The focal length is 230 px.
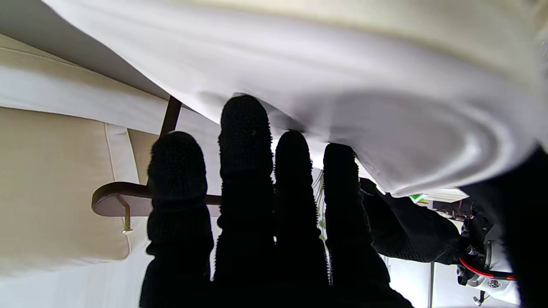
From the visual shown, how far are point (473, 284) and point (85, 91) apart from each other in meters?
0.58

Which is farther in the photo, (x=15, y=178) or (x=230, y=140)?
(x=15, y=178)

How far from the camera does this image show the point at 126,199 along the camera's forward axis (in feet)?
0.80

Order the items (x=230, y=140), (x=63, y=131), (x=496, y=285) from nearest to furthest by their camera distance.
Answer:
(x=230, y=140) < (x=496, y=285) < (x=63, y=131)

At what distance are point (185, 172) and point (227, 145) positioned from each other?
19mm

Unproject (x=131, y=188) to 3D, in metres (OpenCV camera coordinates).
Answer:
(-0.156, 0.039, 0.247)

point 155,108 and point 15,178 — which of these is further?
point 155,108

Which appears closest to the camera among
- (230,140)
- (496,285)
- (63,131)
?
(230,140)

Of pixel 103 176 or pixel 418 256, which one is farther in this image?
pixel 103 176

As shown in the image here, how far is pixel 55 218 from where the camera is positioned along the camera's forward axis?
32.3 centimetres

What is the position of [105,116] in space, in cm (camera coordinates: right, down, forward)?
(-29.7, -6.0, 39.6)

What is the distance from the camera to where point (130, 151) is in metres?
0.43

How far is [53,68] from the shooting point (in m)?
0.32

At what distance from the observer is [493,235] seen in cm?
24.6

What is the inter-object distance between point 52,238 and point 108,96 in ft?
0.74

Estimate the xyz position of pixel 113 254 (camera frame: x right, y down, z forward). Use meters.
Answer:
(-0.261, 0.161, 0.365)

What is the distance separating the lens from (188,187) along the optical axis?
0.09m

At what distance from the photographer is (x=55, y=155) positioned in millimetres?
342

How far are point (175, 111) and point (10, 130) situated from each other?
238mm

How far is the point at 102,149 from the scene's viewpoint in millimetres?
392

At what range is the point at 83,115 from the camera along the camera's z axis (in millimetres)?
371

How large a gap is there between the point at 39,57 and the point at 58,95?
0.182 ft

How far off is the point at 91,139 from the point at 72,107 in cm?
5.5
